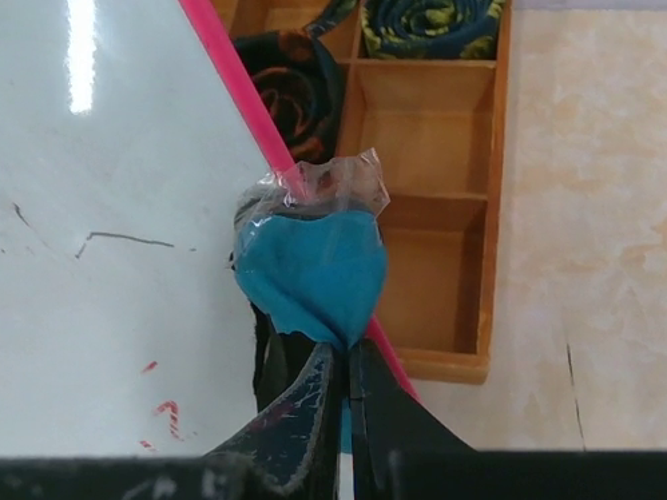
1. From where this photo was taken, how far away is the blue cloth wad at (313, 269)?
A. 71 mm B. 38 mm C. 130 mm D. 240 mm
C
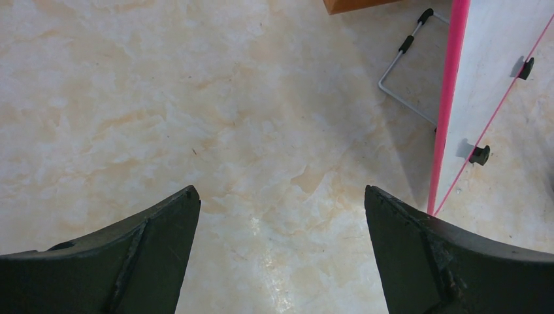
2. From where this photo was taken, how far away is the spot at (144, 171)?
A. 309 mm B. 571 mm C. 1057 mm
A
